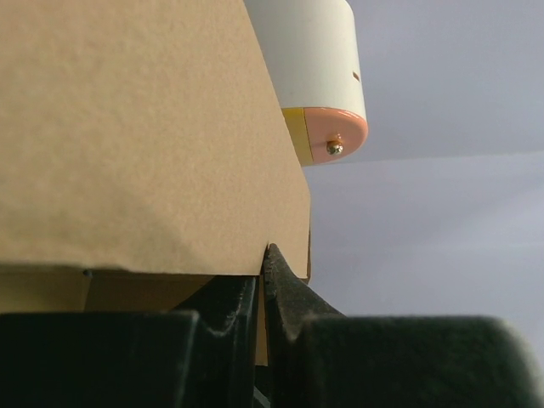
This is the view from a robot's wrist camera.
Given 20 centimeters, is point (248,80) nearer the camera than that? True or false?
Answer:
true
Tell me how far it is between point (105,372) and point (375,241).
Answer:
The real-world distance between point (105,372) and point (375,241) is approximately 87.5 centimeters.
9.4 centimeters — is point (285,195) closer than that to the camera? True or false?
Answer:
false
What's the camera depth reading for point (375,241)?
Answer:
The distance from the camera to point (375,241) is 86.4 centimeters.
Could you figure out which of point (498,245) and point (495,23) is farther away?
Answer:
Of point (498,245) and point (495,23), the more remote from the camera is point (498,245).
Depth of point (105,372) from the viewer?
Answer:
Point (105,372) sits 3.0 centimeters from the camera.
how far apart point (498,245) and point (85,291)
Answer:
Point (498,245) and point (85,291) sit about 83.6 centimeters from each other.
